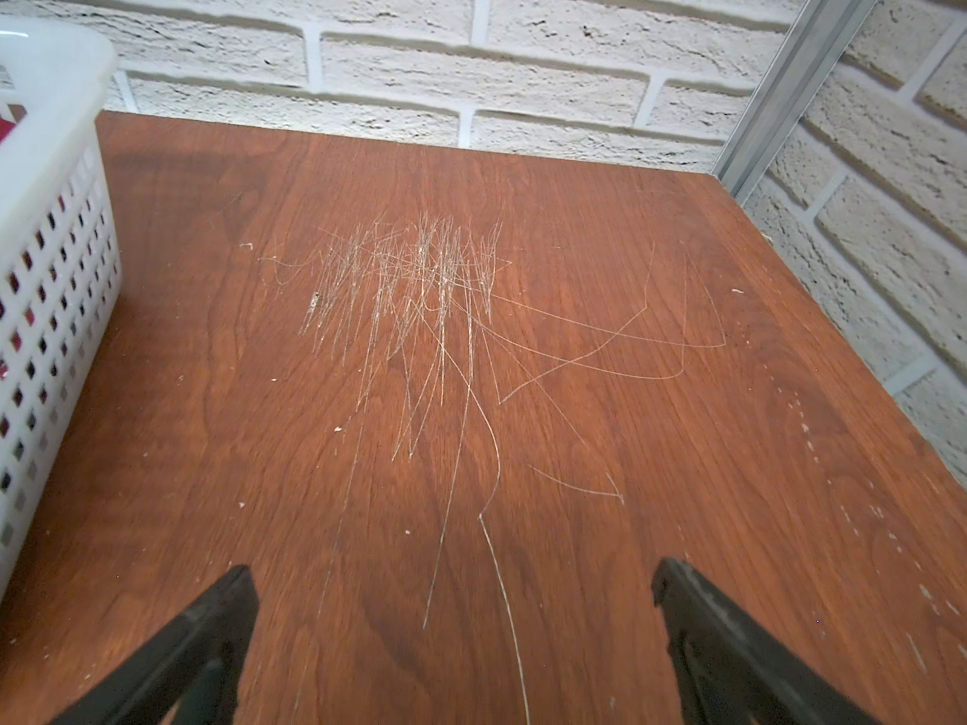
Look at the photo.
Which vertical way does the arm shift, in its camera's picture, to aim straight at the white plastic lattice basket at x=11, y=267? up
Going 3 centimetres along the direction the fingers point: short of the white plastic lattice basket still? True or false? true
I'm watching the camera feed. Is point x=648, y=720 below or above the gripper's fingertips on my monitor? below
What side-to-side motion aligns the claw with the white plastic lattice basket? 14.0 centimetres left
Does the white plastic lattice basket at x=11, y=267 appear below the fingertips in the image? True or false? false
